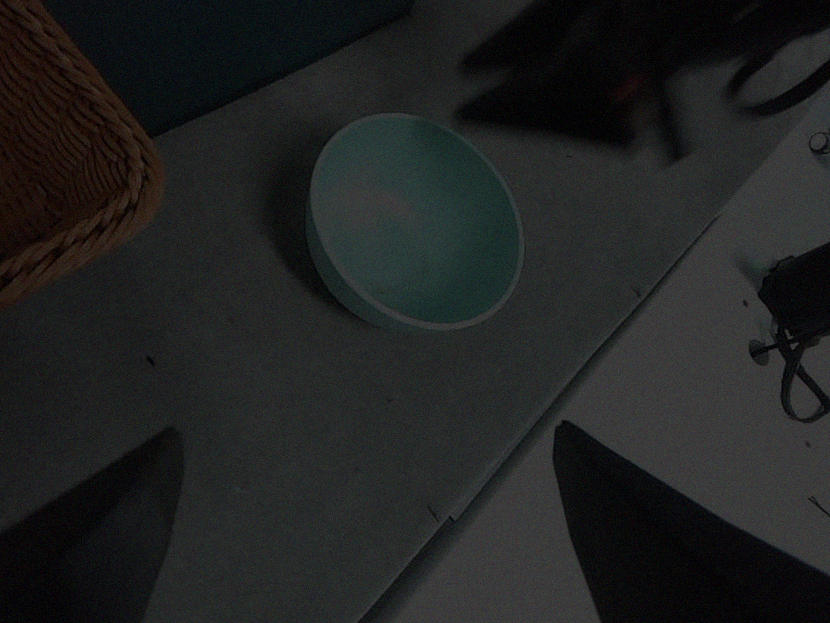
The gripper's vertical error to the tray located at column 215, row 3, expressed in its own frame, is 0.087 m up.
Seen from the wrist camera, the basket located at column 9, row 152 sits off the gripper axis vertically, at 0.019 m up.
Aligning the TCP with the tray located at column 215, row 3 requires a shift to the left.
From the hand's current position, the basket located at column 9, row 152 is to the left.
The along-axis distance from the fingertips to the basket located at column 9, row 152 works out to 0.206 m.
